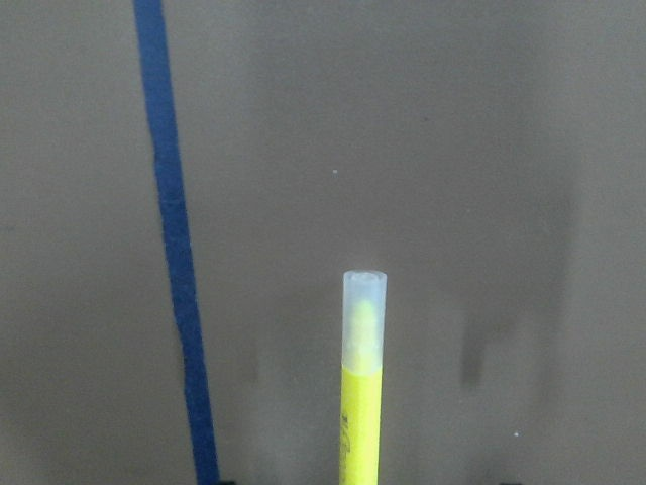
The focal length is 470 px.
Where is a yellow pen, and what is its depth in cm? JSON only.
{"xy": [364, 287], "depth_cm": 17.0}
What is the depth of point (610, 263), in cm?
17.3
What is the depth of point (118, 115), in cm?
16.3
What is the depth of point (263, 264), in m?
0.17
